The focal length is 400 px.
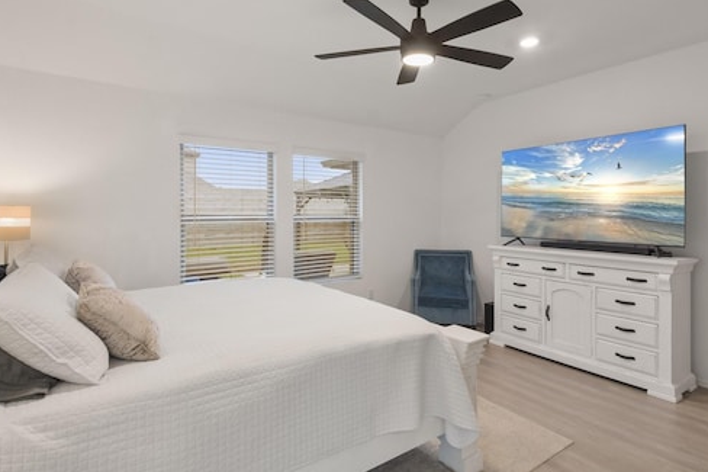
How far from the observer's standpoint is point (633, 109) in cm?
337

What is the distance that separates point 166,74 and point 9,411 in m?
2.90

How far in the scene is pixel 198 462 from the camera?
1.46 metres

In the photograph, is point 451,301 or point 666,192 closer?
point 666,192

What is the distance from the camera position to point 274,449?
63.8 inches

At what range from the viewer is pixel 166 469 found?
141cm

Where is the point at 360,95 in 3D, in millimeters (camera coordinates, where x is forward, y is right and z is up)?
(4166, 78, 1504)

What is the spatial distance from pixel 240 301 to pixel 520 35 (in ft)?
9.35

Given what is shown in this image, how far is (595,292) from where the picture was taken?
328 centimetres

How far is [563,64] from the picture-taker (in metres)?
3.48

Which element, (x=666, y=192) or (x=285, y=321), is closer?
(x=285, y=321)

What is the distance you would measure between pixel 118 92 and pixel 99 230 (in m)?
1.16

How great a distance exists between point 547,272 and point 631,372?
1.00m

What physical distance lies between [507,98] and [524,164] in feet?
3.17

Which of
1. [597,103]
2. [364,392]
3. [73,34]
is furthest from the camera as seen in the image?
[597,103]

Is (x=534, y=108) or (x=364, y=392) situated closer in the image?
(x=364, y=392)

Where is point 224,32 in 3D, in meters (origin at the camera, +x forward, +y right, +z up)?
(3.02, -0.98, 1.55)

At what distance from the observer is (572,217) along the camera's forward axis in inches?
142

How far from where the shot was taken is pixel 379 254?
4949mm

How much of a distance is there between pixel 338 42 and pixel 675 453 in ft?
11.5

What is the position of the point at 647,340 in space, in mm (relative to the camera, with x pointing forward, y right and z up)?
(2977, 2257, -795)

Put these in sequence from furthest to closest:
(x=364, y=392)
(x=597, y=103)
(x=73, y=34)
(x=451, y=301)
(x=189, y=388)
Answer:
(x=451, y=301) → (x=597, y=103) → (x=73, y=34) → (x=364, y=392) → (x=189, y=388)

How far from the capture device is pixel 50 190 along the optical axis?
3227 mm
